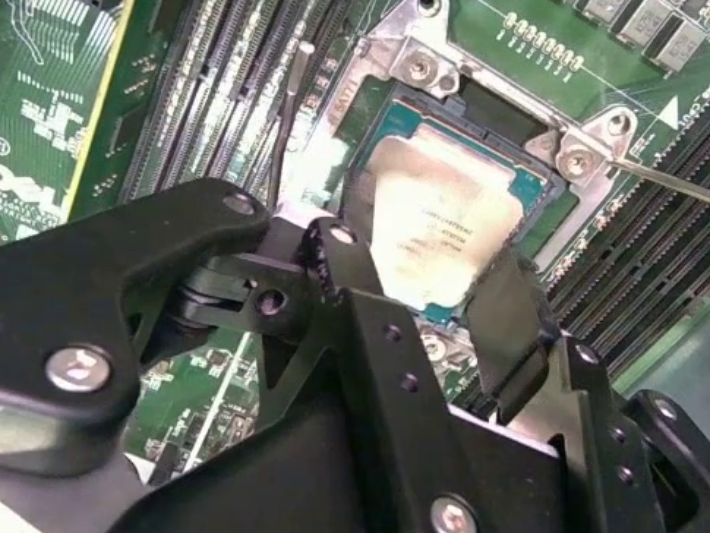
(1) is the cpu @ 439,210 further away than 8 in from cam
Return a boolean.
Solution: false
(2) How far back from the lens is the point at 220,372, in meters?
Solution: Around 0.200 m.
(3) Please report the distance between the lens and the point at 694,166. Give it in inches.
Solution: The camera is 5.7 in from the point at 694,166.
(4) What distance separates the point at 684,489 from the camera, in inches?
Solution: Around 3.8 in.
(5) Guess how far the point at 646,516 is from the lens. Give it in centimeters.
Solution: The camera is 7.6 cm from the point at 646,516.
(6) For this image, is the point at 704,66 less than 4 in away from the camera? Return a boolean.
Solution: false
